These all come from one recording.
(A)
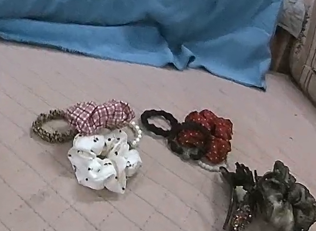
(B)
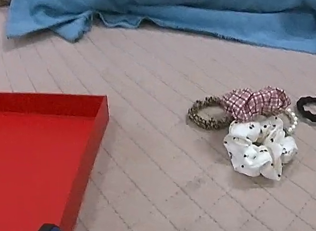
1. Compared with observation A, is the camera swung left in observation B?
Yes.
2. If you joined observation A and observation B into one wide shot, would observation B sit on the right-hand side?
No.
